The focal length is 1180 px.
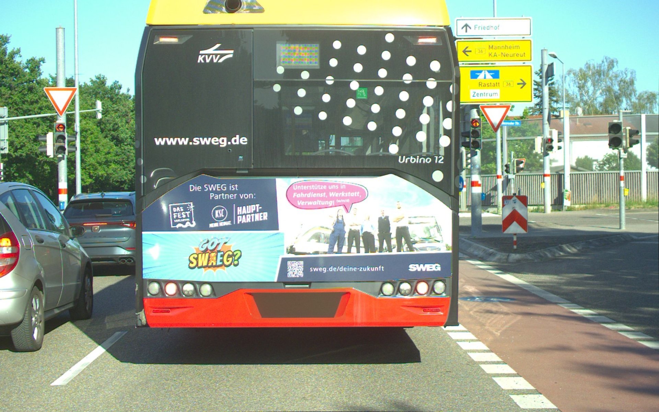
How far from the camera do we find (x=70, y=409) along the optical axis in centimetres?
815

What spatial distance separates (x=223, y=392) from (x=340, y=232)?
1.50 meters

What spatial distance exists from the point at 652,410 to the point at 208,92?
4.00m

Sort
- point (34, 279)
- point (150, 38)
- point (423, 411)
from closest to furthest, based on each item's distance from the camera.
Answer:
1. point (423, 411)
2. point (150, 38)
3. point (34, 279)

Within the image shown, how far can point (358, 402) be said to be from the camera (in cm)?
836

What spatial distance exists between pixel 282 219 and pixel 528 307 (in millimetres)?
6433

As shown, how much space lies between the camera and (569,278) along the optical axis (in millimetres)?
18989

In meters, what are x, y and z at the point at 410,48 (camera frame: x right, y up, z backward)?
(0.64, 1.17, -9.06)

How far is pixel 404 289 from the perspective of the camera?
30.0 ft

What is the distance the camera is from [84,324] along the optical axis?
13.1m

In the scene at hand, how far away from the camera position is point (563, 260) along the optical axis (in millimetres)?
23096

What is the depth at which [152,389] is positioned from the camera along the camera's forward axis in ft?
28.8

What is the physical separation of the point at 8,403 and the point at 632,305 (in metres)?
9.06

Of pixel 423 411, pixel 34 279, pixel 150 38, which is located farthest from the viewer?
pixel 34 279

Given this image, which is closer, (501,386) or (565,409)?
(565,409)

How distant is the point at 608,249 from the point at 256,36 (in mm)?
18283

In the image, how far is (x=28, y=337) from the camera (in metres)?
10.6

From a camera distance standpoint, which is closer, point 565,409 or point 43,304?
point 565,409

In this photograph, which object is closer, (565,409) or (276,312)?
(565,409)

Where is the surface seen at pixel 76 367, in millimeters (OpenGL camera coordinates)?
(-2104, -1384, -9879)

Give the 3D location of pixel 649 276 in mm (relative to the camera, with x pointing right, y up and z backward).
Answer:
(5291, -1222, -19303)

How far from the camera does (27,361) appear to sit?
10410 mm

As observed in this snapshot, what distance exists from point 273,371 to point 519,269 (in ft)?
38.3
